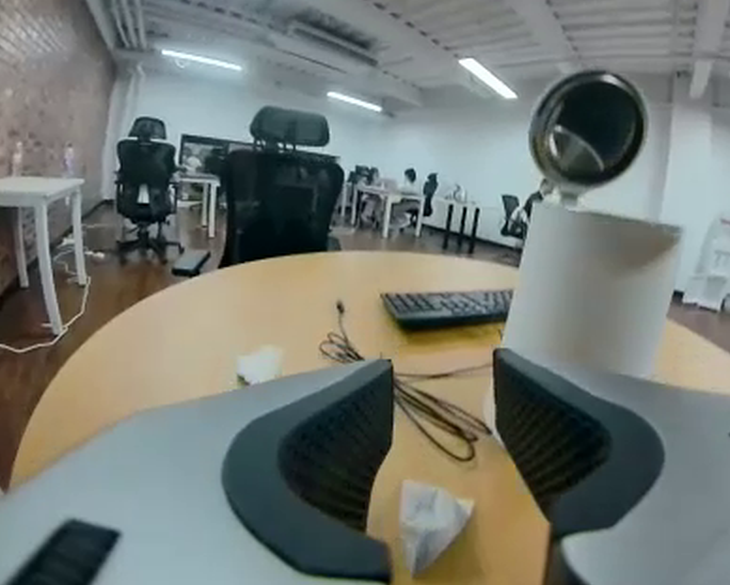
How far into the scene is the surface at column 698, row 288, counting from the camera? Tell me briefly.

Approximately 1.99 m.

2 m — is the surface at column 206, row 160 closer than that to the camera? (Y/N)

N

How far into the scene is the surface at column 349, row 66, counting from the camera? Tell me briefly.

The depth is 3.25 m.

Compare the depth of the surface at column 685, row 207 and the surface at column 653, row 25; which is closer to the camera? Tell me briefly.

The surface at column 653, row 25 is in front.

